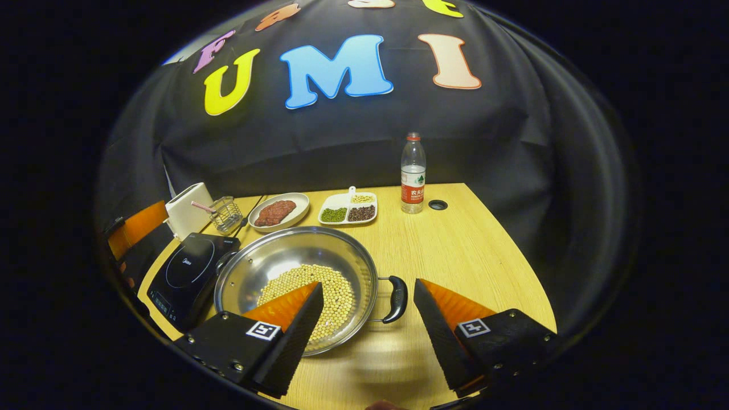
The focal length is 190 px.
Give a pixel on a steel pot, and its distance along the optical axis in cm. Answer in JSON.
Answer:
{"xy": [285, 262], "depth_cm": 31.1}

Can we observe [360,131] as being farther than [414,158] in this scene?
Yes

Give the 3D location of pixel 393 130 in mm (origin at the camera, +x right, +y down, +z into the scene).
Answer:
(82, -273, 506)

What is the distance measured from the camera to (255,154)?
572 mm

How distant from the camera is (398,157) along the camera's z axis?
557mm

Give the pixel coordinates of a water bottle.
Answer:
[412,173]

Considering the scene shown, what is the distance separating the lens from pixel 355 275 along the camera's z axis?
10.45 inches

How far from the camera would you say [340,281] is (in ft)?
0.91

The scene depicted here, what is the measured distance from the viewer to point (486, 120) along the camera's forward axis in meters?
0.43

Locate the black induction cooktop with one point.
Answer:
(188, 273)

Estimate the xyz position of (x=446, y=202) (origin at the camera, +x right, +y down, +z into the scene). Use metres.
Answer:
(0.232, -0.022, 0.490)

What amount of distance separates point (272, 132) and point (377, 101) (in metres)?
0.37

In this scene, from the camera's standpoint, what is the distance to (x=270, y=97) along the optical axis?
0.44 m

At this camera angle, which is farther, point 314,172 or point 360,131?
point 314,172

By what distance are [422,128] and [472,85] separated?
25.8 centimetres

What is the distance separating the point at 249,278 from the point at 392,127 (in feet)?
1.86

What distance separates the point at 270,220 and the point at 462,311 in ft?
1.70

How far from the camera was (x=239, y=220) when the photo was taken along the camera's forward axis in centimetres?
50.0

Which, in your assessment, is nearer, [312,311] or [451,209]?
[312,311]

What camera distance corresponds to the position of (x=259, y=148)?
55.8cm
